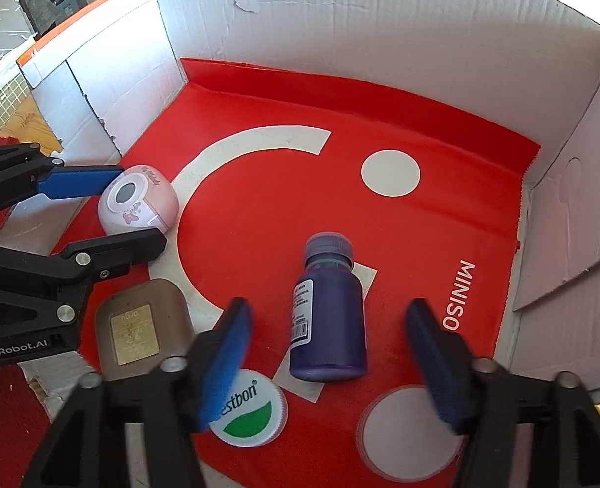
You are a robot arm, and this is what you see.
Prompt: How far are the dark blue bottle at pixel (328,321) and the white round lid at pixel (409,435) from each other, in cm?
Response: The distance is about 4.8 centimeters.

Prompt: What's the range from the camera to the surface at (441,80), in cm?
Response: Maybe 11.8 centimeters.

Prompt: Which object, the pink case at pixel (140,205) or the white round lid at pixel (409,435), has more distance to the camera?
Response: The pink case lies farther out.

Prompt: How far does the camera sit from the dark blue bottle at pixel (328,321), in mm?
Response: About 94 millimeters from the camera.

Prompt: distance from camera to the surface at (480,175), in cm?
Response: About 13.5 centimeters from the camera.

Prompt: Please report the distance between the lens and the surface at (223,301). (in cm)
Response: Estimated at 12.8 centimeters.

